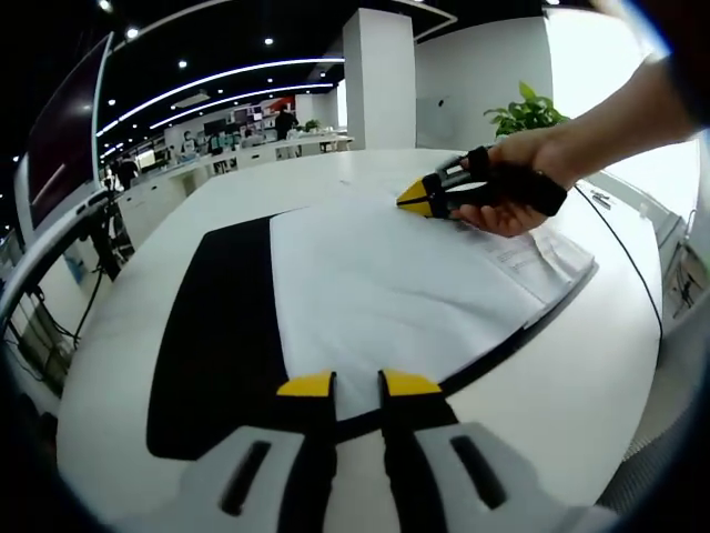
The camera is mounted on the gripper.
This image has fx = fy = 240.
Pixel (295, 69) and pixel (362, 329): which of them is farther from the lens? pixel (295, 69)
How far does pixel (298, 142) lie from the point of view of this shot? approx. 220.6 cm
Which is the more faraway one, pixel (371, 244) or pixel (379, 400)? pixel (371, 244)
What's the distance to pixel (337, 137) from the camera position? approx. 240.4 cm
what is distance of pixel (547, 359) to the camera approx. 11.3 cm
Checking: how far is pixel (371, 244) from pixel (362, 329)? approx. 10.8 cm
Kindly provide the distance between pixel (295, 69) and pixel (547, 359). approx. 670.1 cm
